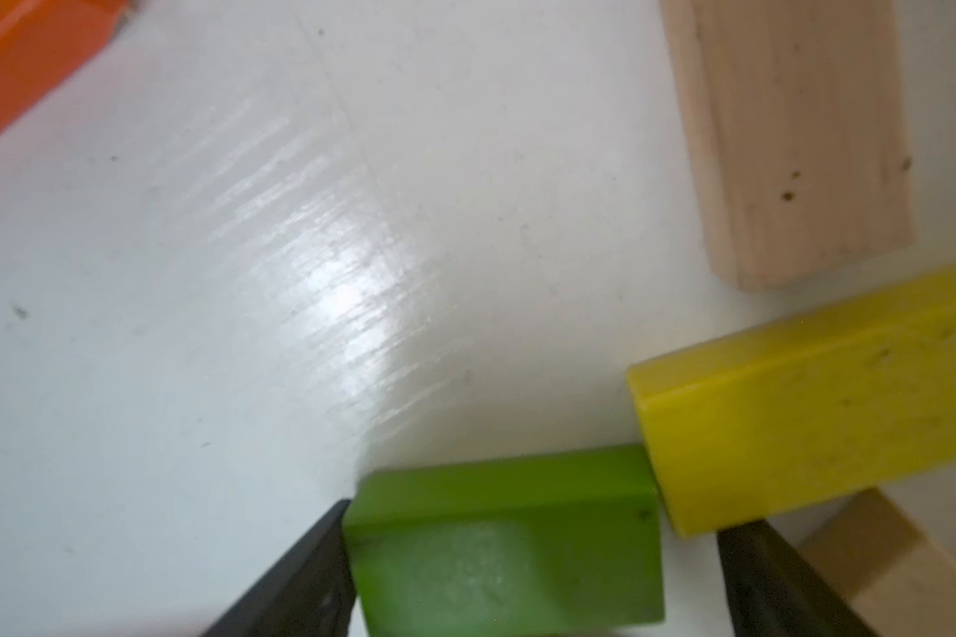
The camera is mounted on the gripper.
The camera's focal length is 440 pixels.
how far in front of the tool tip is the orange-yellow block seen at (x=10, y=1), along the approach 0.009 meters
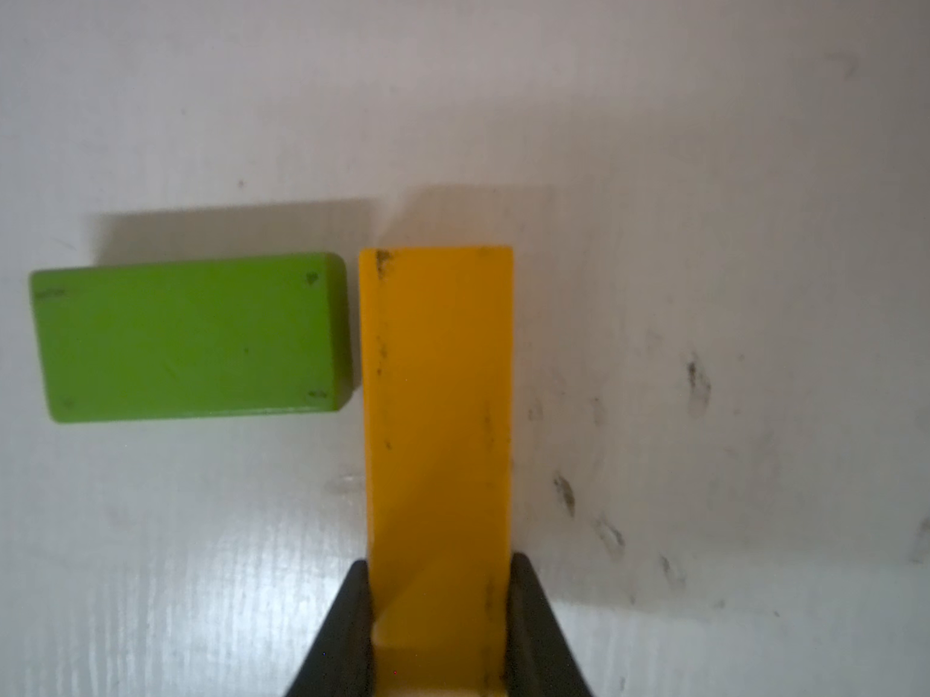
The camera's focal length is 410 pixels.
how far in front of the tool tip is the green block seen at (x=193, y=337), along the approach 0.007 meters
